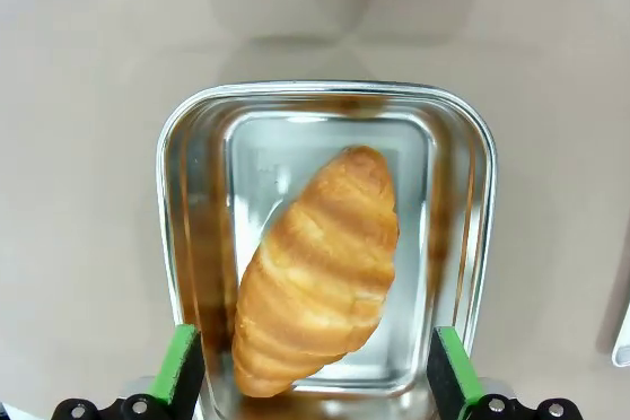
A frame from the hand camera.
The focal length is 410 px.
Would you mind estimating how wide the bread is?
6.0 cm

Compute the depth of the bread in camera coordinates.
16.7 cm

